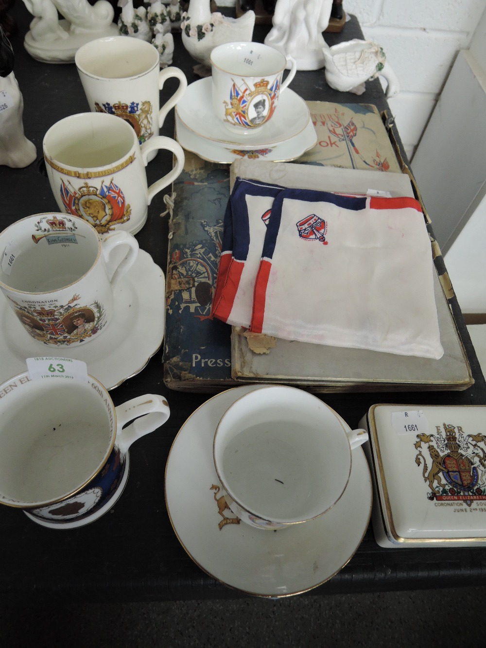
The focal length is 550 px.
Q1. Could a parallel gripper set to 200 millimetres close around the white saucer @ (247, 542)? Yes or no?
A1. Yes.

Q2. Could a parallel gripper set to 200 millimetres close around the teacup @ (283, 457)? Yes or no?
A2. Yes.

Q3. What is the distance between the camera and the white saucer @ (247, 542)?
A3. About 354 millimetres.

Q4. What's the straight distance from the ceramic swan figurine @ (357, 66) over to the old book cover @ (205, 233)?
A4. About 288 millimetres.

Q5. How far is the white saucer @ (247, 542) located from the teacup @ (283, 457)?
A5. About 64 millimetres.

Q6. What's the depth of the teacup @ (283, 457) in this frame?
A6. About 390 millimetres.

